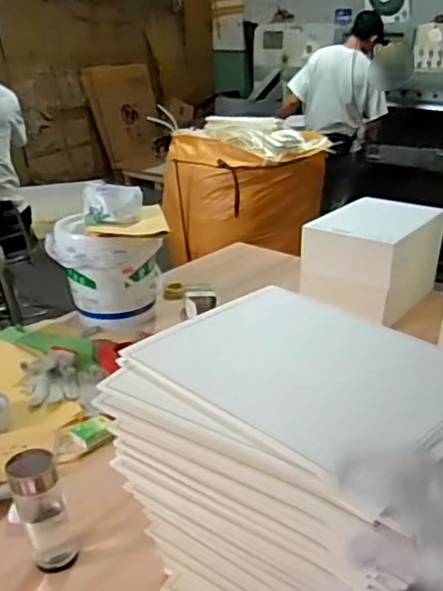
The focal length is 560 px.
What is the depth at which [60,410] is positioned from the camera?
117.9cm

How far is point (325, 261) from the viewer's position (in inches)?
58.61

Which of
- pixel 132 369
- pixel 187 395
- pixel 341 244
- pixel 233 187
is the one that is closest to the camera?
pixel 187 395

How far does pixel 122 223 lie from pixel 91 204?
8.8cm

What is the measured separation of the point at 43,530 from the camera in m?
0.797

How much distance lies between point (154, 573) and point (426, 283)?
1.115 m

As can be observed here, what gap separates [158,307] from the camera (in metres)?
1.631

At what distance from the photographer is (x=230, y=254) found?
197.7 centimetres

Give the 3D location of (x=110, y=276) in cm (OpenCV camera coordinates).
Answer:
(-27.2, -4.0, 145.4)

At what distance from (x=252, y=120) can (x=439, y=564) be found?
8.117 feet

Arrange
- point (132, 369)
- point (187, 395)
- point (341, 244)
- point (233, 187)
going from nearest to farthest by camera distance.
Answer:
point (187, 395), point (132, 369), point (341, 244), point (233, 187)

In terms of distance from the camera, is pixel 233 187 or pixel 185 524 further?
pixel 233 187

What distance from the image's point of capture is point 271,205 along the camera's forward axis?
244.8 cm

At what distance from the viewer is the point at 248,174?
7.792 ft

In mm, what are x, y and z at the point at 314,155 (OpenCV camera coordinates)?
(394, -572, 2455)

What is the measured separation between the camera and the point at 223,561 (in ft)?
2.190

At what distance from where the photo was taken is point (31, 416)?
45.49 inches

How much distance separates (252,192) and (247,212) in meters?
0.088

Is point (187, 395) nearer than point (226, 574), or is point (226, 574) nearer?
point (187, 395)

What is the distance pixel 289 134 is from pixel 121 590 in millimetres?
2162

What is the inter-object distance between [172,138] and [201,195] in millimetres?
372

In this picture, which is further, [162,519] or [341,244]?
[341,244]

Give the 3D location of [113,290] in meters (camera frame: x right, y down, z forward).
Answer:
(-0.268, -0.006, 1.474)
